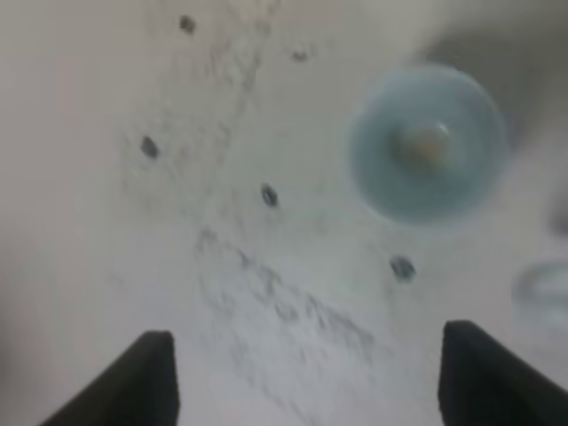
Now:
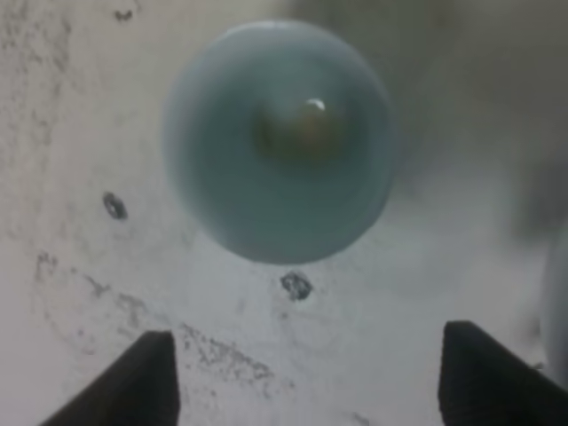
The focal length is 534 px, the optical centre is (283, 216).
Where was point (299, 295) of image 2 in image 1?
[403, 276]
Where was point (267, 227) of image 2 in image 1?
[404, 208]
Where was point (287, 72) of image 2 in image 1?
[428, 102]
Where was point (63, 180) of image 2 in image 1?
[233, 174]
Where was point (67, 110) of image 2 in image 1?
[246, 122]
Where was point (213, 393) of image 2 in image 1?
[324, 353]
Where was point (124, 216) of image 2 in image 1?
[276, 203]
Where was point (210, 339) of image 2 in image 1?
[328, 308]
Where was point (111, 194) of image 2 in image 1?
[268, 186]
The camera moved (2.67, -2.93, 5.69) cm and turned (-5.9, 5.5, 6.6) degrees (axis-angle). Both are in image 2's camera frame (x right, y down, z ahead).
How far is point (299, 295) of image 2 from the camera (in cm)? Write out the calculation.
Same point in image 1: (403, 276)
Lens distortion: small
Without the rotation = (403, 276) rotated by (5.9, -5.5, -6.6) degrees = (353, 209)
Parallax in y = 209 - 295 = -86 px
Pixels from centre = 209 - 216 = -7 px
Depth = (focal length * move down - pixels from centre * move ahead) / parallax = (534 * (-2.93) - (-7) * 5.69) / (-86) = (-1564.62 - (-39.83)) / (-86) = -1524.79 / (-86) = 17.7 cm
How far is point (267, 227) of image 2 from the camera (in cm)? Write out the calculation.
Same point in image 1: (404, 208)
Lens distortion: small
Without the rotation = (404, 208) rotated by (5.9, -5.5, -6.6) degrees = (347, 143)
Parallax in y = 143 - 227 = -84 px
Pixels from centre = 143 - 216 = -73 px
Depth = (focal length * move down - pixels from centre * move ahead) / parallax = (534 * (-2.93) - (-73) * 5.69) / (-84) = (-1564.62 - (-415.37)) / (-84) = -1149.25 / (-84) = 13.7 cm
